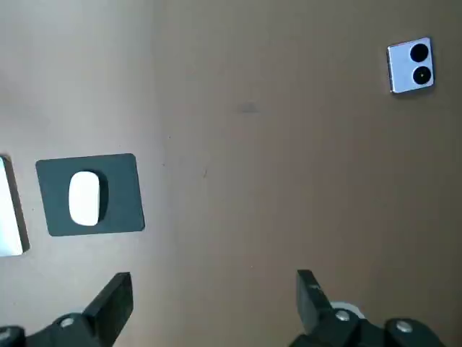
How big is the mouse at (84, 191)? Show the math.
True size ≈ 10.8 cm
Edge pixels: (84, 171), (84, 225)
Size in pixels = 225 - 171 = 54 px
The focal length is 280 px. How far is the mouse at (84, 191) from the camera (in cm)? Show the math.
Depth = focal length * true size / size in pixels = 280 * 10.8 / 54 = 56.0 cm
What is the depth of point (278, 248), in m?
0.59
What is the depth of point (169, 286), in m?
0.61
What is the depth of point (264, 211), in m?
0.57
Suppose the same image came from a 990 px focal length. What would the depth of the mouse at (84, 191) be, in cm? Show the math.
Depth = focal length * true size / size in pixels = 990 * 10.8 / 54 = 198.0 cm
